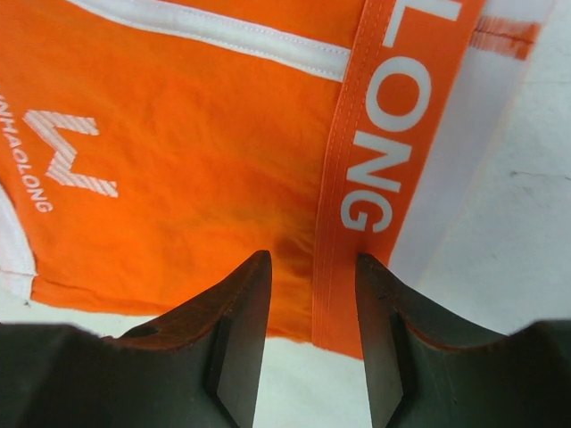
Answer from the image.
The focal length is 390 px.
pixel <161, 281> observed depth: 7.6 inches
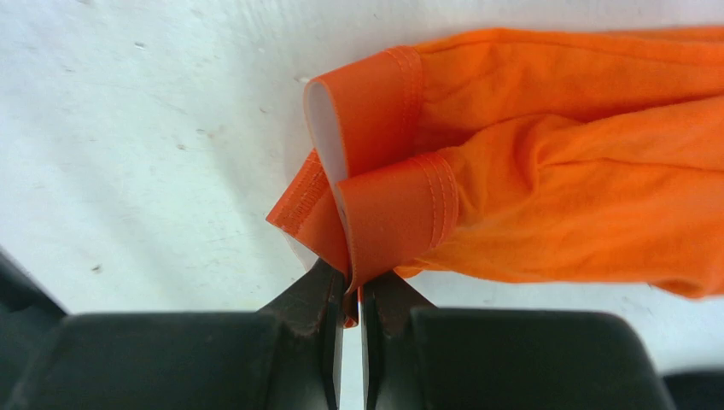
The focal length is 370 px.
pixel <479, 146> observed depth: 4.1 inches
